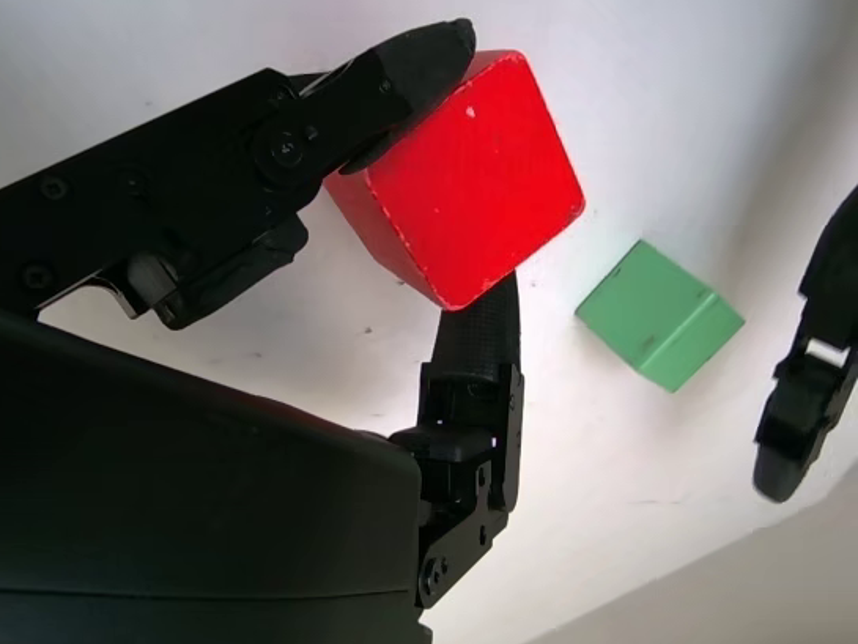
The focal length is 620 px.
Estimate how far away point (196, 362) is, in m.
0.23
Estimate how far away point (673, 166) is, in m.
0.28
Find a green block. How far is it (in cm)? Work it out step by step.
Pixel: (654, 312)
Endpoints: (610, 271), (706, 360)
Span in the image = √((706 - 610)² + (360 - 271)²) = 131 px
Actual span ≈ 6.2 cm
Distance = focal length · actual span / span in the image = 620 · 6.2 / 131 = 29.3 cm
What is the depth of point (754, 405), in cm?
50.2
